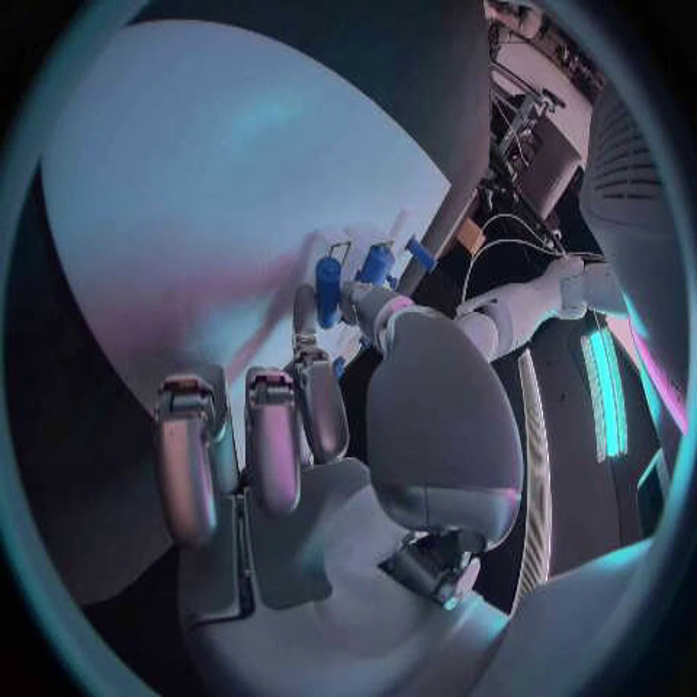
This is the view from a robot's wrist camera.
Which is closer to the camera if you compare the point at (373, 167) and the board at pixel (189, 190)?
I'd say the board at pixel (189, 190).
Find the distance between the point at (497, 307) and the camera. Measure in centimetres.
About 32.1 centimetres.
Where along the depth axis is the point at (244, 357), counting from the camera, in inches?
Depth: 4.9 inches.
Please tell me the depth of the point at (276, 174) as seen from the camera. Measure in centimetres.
Roughly 6.7 centimetres.
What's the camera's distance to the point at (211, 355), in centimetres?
9.6 centimetres, roughly.
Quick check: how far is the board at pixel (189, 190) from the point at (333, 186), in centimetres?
About 7.4 centimetres.
